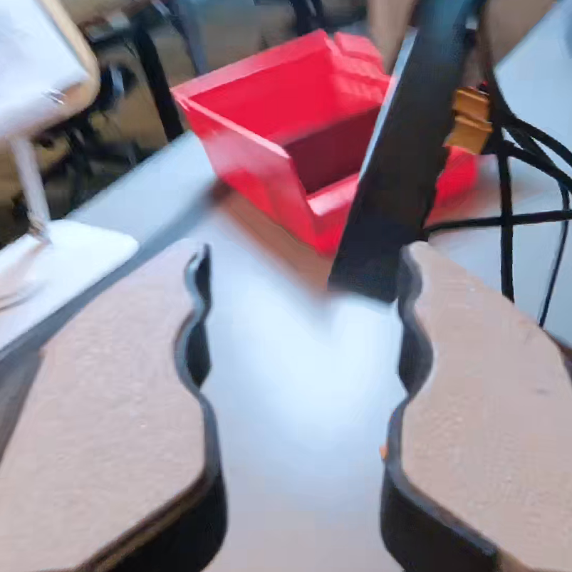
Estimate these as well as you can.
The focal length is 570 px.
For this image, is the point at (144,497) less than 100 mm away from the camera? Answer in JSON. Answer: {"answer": true}
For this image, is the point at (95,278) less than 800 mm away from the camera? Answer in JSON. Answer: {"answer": true}
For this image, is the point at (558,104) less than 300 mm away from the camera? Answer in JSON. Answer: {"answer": false}
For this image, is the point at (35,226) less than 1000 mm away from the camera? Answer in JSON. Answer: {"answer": true}
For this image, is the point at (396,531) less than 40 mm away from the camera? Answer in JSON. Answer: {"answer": false}
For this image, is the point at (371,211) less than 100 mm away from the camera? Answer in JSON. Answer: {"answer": false}
